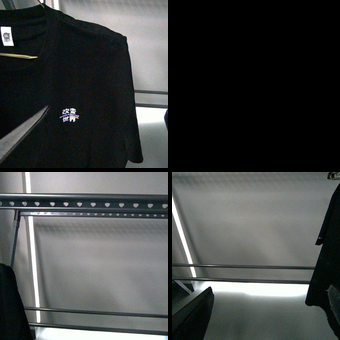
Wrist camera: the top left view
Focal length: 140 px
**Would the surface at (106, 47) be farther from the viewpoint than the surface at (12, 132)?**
Yes.

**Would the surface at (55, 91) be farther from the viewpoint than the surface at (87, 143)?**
No.

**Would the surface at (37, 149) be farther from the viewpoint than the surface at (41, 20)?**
No.

